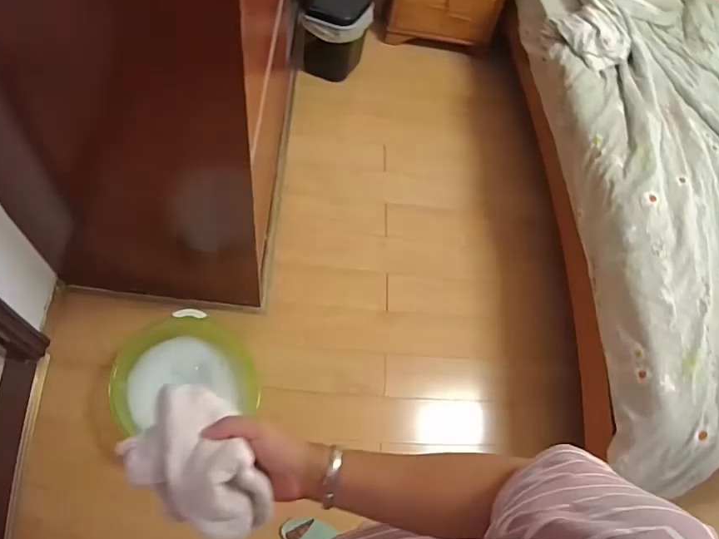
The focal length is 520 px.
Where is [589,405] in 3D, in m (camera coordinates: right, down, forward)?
(0.566, 0.327, 1.131)

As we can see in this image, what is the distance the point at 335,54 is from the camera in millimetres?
1750

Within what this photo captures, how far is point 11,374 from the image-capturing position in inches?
45.53

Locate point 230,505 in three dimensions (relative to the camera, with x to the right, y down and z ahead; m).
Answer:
(-0.106, 0.207, 0.405)

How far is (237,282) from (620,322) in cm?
94.4

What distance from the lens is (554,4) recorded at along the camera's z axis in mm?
1497

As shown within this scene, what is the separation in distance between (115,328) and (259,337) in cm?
38.2

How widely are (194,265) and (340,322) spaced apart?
411 millimetres

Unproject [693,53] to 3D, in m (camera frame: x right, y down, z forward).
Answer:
(1.220, -0.731, 1.423)

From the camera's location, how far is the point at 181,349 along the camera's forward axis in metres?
1.196

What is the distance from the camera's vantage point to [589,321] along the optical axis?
117.1 centimetres

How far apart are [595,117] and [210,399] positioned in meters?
1.187

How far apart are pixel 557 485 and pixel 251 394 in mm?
1006

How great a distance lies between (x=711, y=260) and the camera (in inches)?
41.56

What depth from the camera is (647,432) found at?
0.911m

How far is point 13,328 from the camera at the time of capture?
1.021 m

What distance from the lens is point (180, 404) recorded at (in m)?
0.454
